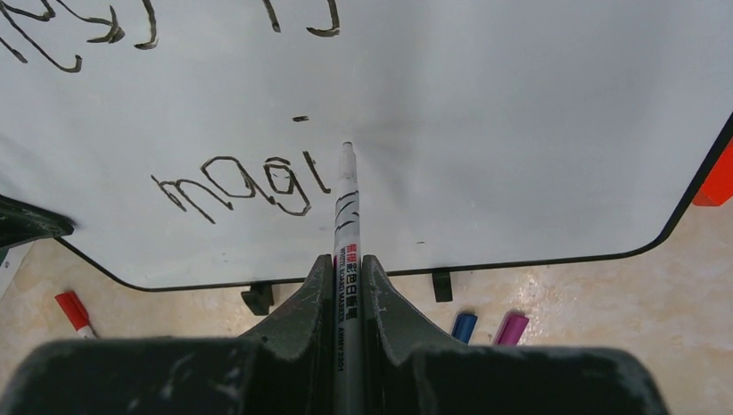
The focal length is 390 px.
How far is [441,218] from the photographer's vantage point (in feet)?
0.779

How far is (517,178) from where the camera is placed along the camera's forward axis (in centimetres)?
20.8

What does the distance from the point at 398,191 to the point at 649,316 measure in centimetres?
21.9

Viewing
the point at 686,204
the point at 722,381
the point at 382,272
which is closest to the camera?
the point at 382,272

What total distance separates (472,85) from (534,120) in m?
0.036

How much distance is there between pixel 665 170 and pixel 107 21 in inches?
10.64

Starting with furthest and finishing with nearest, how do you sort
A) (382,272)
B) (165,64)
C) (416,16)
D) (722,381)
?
(722,381) → (165,64) → (416,16) → (382,272)

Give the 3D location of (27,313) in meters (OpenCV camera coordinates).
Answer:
(-0.353, 0.111, 0.392)

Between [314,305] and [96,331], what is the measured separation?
1.304 feet

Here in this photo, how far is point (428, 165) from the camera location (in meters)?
0.205

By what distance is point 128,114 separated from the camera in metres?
0.191

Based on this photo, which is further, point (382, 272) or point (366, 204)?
point (366, 204)

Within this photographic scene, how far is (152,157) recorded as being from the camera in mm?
213

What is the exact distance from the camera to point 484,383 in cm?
3.3

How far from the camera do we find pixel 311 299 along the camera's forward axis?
9.6 centimetres

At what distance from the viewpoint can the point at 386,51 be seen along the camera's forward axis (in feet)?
0.519

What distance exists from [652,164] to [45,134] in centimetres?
32.0

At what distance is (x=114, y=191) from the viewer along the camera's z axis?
23.7cm

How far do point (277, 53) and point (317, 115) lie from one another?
0.112 feet

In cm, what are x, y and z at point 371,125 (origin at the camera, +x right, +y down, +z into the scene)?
(0.2, -4.0, 18.7)

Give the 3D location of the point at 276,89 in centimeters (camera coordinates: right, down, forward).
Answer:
(-4.1, -5.4, 17.6)

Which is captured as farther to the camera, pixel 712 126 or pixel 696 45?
pixel 712 126

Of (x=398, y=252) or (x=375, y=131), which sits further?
(x=398, y=252)
